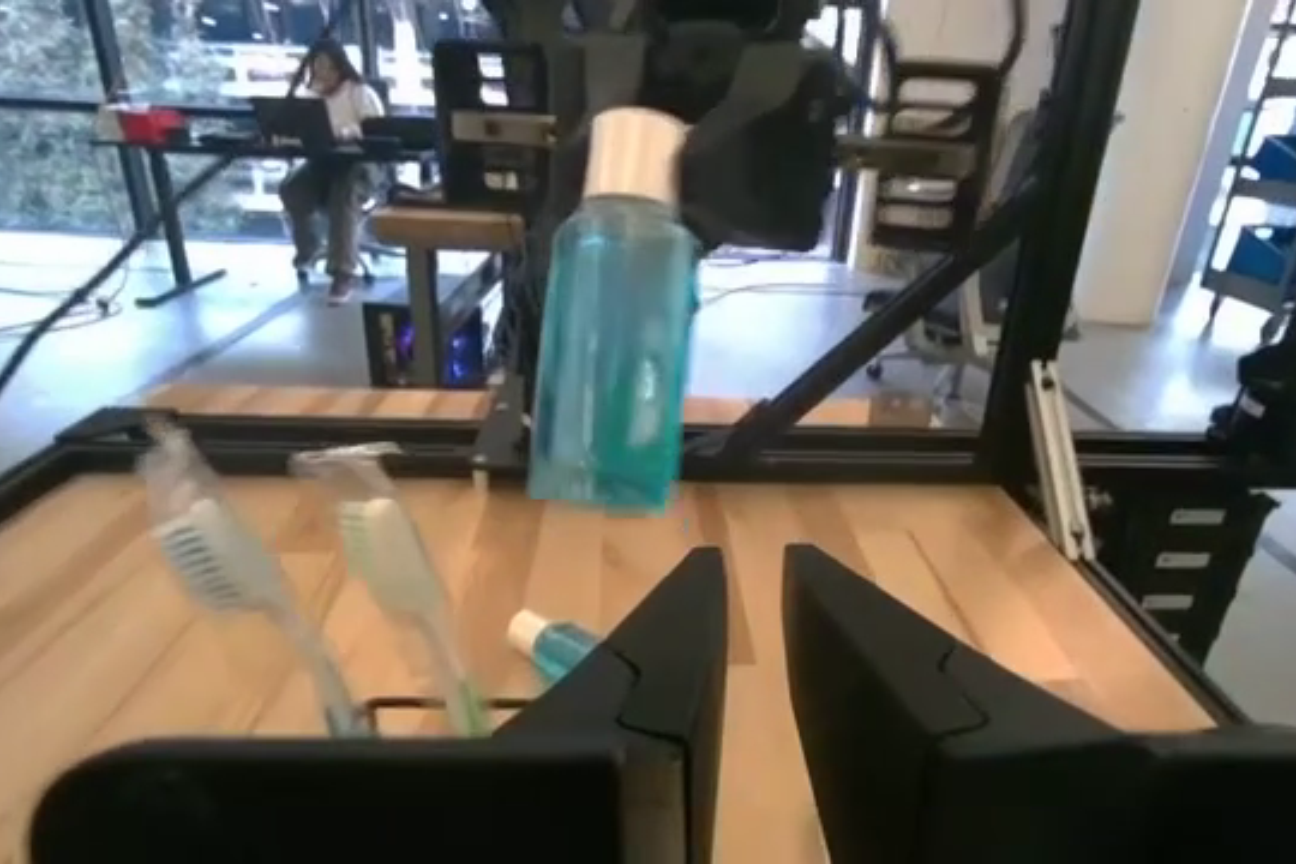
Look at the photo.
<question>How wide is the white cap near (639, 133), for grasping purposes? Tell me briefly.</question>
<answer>Something like 20 millimetres.</answer>
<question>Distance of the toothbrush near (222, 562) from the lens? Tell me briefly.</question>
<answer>I'd estimate 177 millimetres.</answer>
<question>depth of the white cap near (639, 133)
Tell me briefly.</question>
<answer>I'd estimate 177 millimetres.</answer>
